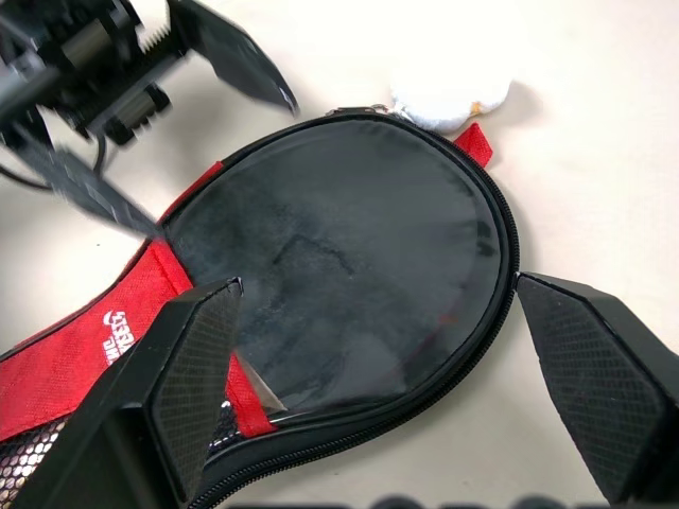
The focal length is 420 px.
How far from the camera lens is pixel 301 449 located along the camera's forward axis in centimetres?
16.2

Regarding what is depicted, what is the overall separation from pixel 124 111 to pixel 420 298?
158 millimetres

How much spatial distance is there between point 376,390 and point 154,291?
119 mm

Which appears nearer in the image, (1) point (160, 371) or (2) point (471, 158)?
(1) point (160, 371)

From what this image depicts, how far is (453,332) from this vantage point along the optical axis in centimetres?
17.9

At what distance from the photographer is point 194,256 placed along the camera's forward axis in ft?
0.727

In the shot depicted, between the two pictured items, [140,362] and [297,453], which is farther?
[297,453]

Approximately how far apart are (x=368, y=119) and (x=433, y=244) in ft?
0.295

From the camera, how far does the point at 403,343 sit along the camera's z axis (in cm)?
18.1

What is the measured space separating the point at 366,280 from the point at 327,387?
0.176ft

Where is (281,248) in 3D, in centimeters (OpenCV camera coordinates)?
(-2.6, -0.3, 21.8)

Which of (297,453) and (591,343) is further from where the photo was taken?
(297,453)

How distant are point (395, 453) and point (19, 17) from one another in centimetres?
22.3

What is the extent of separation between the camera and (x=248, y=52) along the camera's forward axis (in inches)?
7.16

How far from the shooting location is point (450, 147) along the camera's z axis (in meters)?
0.227

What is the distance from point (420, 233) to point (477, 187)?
0.131 feet

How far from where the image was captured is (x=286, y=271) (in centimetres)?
21.1

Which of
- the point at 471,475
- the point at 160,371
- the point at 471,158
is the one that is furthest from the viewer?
the point at 471,158

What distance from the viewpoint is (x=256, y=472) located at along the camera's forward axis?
15.9 centimetres

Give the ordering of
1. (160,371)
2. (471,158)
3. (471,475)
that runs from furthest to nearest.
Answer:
(471,158) → (471,475) → (160,371)

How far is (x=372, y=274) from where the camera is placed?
0.203 metres

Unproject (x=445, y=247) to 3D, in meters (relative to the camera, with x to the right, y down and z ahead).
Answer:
(0.054, -0.003, 0.202)

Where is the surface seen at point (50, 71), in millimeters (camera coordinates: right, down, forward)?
(-103, -67, 151)
